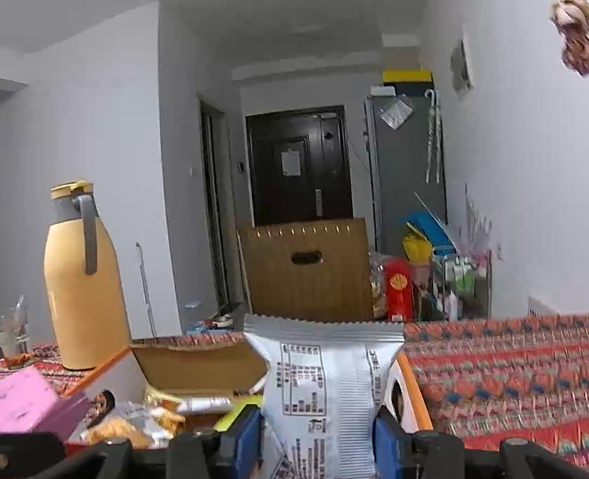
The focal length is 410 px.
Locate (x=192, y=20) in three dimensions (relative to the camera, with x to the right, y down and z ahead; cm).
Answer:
(-87.7, -192.8, 310.2)

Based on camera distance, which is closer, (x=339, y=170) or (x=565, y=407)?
(x=565, y=407)

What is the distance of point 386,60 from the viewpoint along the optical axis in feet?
11.491

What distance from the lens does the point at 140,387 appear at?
45.0cm

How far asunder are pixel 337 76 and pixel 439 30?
2.162 m

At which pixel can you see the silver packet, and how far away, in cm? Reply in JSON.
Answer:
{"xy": [326, 395], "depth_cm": 11.9}

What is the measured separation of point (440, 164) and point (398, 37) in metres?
1.448

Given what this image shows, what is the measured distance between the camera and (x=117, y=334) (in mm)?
624

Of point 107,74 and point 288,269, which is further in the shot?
point 107,74

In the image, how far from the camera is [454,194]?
2.584 meters

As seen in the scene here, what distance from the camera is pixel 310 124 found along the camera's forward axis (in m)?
4.701

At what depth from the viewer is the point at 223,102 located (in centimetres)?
417.4

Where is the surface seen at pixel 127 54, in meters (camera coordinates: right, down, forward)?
(-1.237, -1.431, 2.669)

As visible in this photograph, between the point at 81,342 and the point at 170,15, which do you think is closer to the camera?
the point at 81,342

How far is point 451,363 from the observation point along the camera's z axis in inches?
19.02

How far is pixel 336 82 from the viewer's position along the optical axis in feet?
14.891

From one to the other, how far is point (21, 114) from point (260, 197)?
2.878 meters

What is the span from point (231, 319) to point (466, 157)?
2.079m
